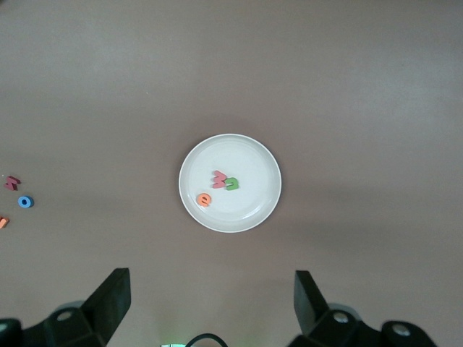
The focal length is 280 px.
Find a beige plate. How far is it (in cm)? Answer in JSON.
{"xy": [249, 159], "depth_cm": 54.8}
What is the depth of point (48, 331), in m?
0.098
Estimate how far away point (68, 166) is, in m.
0.559
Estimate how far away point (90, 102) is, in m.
0.531
